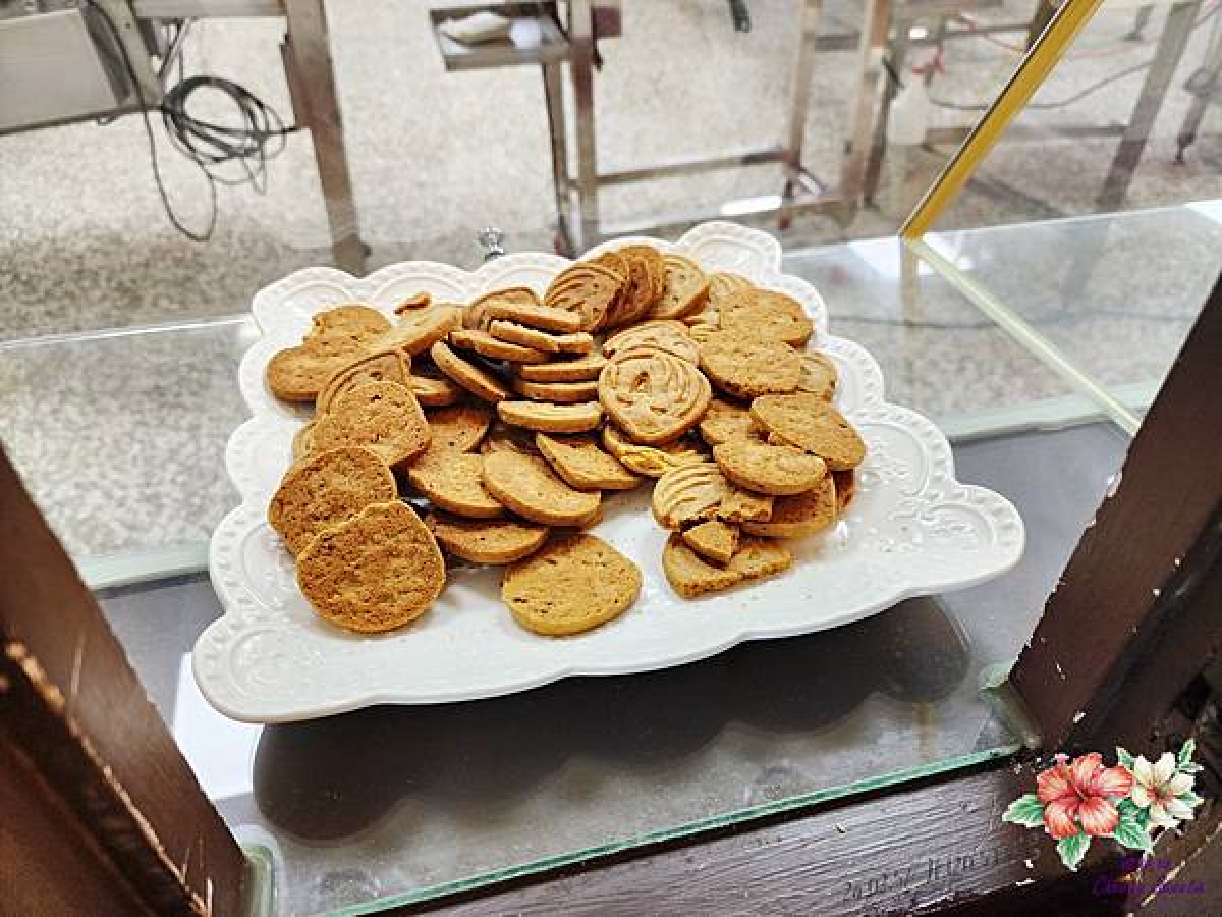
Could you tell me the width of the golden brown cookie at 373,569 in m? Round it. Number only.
0.06

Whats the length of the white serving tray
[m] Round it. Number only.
0.33

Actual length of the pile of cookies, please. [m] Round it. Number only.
0.24

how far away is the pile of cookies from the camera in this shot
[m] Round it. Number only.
0.62

